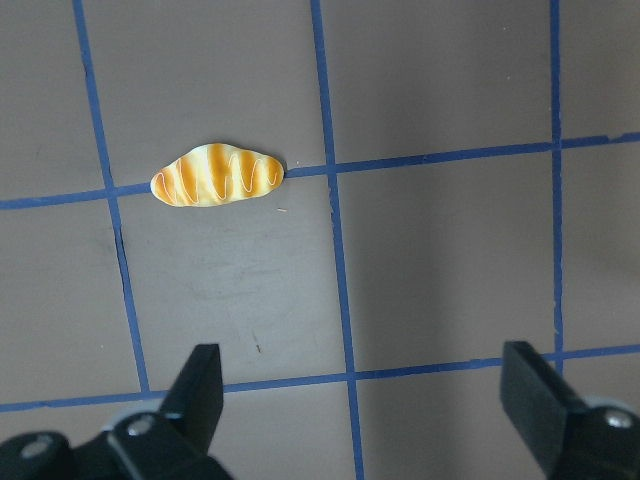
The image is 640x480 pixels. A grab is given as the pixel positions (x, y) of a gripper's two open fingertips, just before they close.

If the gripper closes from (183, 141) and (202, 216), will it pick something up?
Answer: Yes

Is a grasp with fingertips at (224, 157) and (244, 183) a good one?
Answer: No

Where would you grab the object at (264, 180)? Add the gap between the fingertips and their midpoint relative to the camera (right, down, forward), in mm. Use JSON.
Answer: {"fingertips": [[214, 134], [224, 213]], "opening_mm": 83, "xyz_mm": [-115, -68, 496]}

